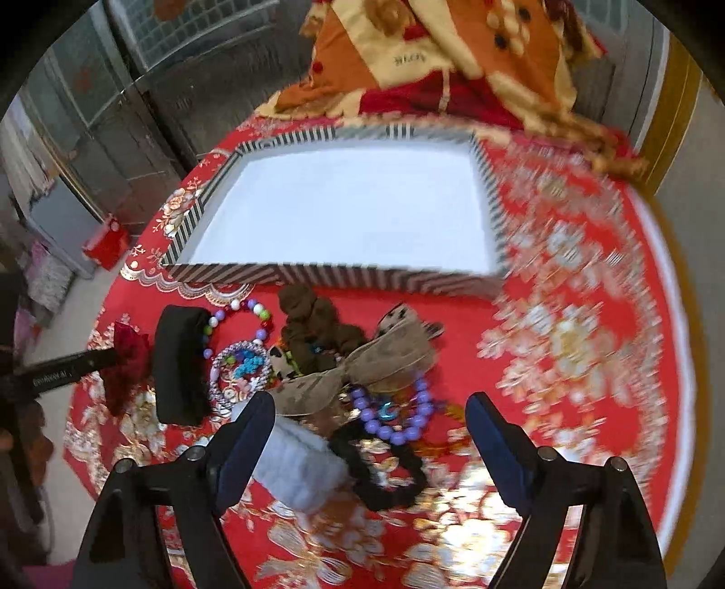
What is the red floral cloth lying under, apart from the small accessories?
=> It is under a shallow white tray or box lid with striped sides.
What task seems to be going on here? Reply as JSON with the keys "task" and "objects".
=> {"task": "sorting or tidying accessories, probably into the open tray", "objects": ["hair scrunchies", "bead bracelets", "fabric bow"]}
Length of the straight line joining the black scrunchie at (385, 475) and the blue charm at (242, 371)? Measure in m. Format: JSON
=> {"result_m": 0.132}
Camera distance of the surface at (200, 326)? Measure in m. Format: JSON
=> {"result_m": 0.211}
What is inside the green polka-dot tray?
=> The tray has striped sides, not green polka dots, and it's empty.
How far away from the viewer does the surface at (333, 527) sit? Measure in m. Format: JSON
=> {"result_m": 0.155}
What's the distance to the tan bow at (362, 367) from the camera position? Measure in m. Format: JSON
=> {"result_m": 0.169}
